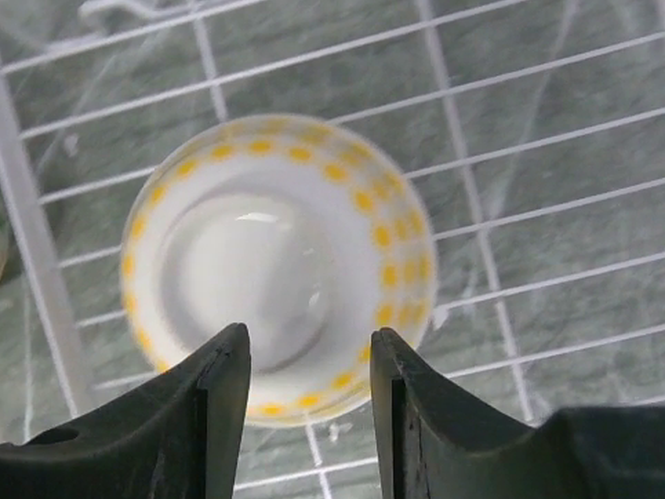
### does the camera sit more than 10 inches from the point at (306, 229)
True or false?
False.

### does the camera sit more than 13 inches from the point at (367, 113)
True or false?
False.

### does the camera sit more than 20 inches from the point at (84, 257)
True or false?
False.

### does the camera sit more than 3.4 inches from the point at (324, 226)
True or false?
True.

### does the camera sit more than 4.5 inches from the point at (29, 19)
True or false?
True.

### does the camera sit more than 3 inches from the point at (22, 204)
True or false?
True.

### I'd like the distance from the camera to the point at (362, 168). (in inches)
6.6 inches.

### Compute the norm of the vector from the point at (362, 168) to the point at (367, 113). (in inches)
3.8 inches.

